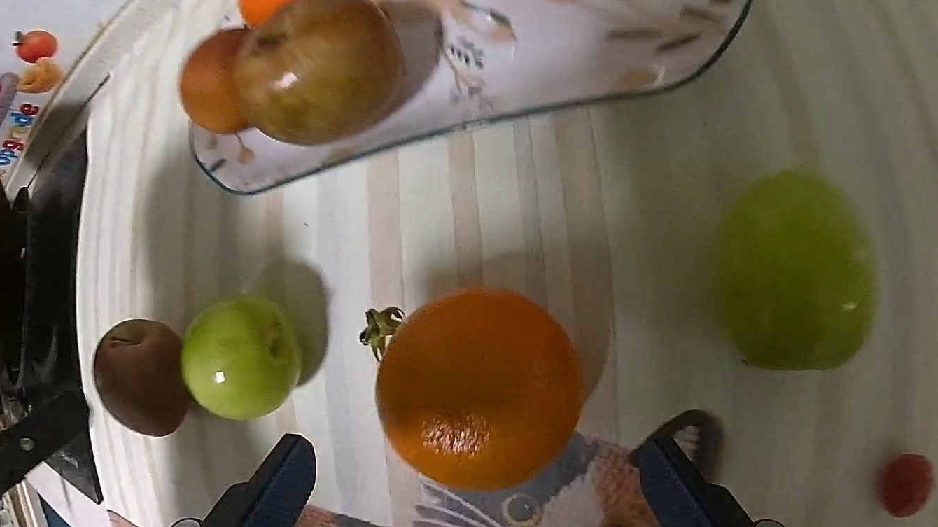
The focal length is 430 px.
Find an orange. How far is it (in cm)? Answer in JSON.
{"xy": [479, 388], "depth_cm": 11.4}
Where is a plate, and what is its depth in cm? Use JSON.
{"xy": [619, 55], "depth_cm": 13.3}
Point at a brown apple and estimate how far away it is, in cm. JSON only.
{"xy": [140, 377], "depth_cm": 17.2}
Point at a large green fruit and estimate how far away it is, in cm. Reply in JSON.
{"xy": [798, 272], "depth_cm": 9.0}
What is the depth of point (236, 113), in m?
0.16
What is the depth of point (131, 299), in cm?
24.5
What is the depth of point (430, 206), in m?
0.17
